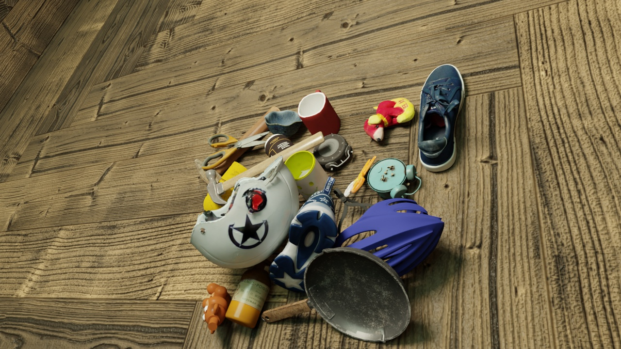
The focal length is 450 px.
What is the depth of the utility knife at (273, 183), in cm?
113.5
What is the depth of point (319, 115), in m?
1.131
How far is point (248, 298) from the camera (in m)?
0.938
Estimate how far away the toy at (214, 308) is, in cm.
96.9
